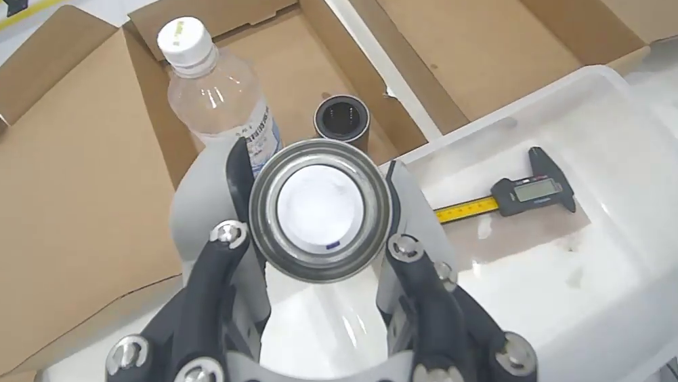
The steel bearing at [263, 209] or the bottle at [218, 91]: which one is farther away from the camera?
The bottle
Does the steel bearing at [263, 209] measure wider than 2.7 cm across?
Yes
